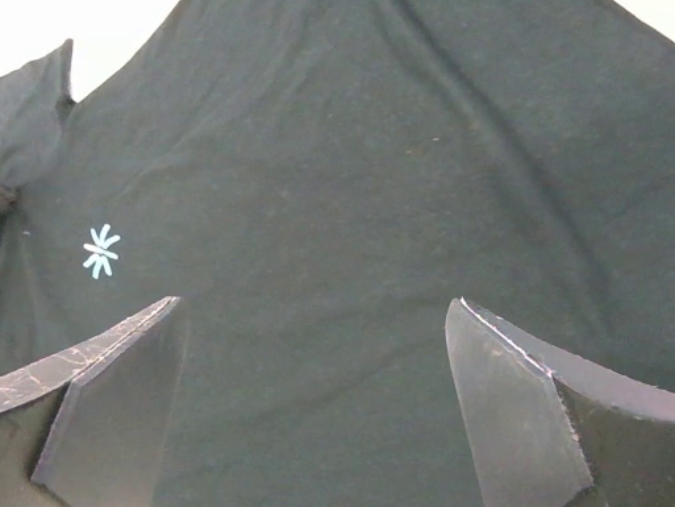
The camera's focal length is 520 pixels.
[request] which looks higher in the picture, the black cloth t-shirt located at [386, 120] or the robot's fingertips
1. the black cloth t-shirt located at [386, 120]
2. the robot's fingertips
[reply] 1.
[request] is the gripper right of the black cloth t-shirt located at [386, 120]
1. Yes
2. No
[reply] 2.
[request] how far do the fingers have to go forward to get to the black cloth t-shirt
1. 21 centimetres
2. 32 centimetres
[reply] 1.
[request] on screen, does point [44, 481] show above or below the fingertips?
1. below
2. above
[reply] 1.
